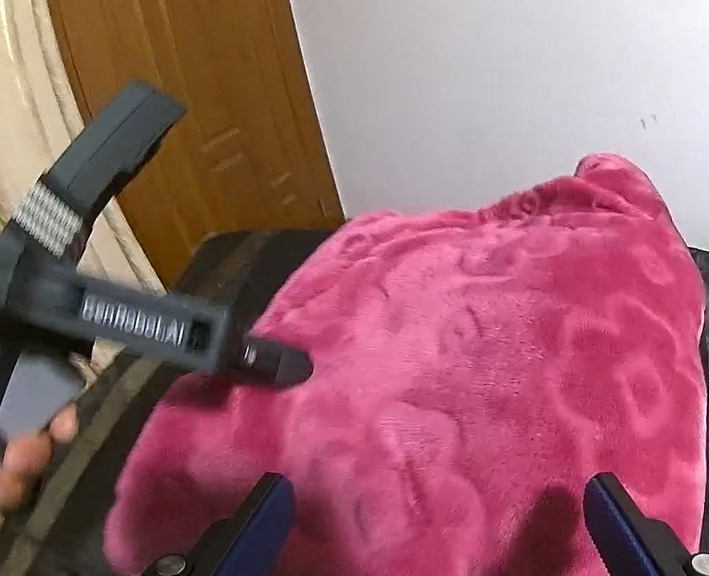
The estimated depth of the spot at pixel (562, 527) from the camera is 108 mm.
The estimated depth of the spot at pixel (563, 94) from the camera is 1066 mm.
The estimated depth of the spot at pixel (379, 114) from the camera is 1373 mm.
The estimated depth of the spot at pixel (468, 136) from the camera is 1291 mm.
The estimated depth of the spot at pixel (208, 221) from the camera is 1306 mm.
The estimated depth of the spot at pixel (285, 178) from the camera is 1576 mm.
